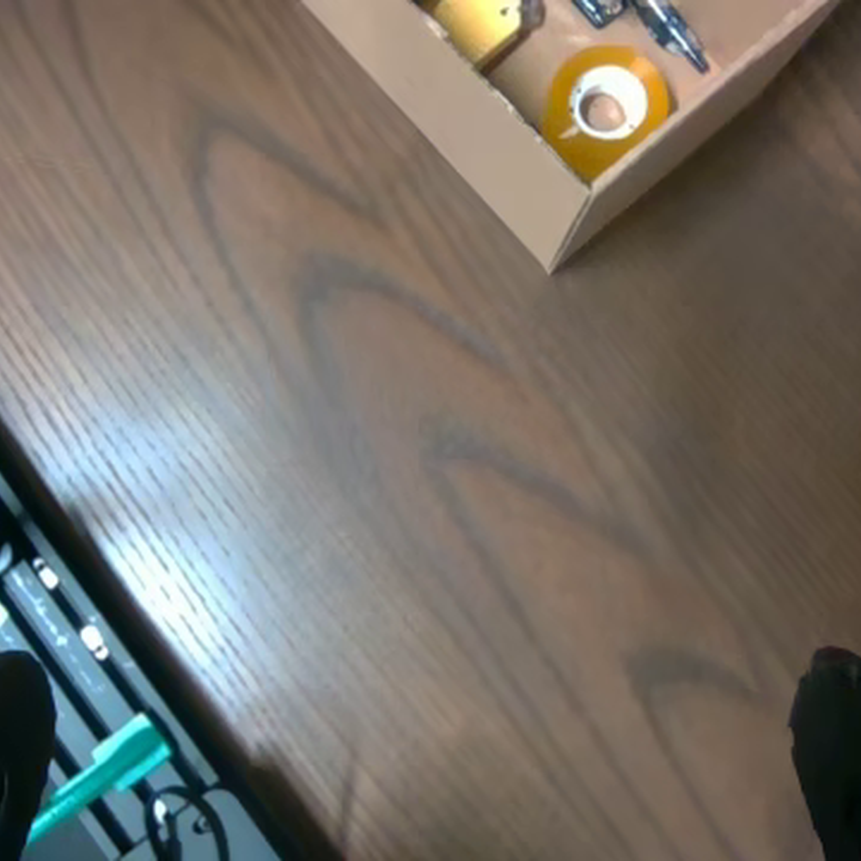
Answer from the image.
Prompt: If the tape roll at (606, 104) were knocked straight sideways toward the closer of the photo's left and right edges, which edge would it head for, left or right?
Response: right

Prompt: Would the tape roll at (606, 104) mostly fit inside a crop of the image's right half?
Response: yes

